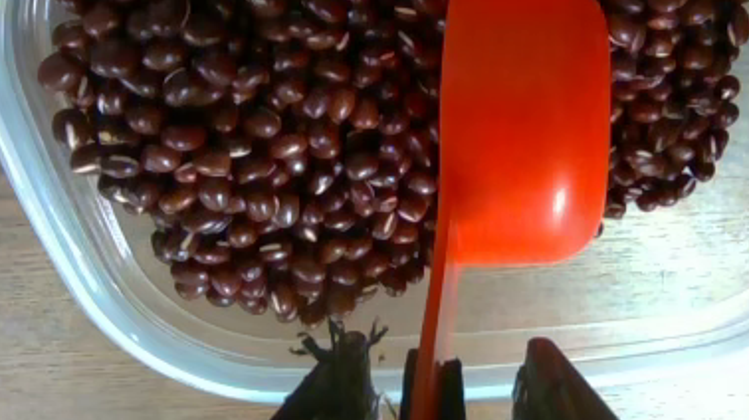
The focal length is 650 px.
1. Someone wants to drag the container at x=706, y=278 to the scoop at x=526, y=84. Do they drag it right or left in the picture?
left
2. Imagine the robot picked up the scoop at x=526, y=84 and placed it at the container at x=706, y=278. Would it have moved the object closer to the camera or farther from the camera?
farther
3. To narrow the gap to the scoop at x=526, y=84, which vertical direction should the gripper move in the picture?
up
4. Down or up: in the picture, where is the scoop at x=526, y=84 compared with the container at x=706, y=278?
up
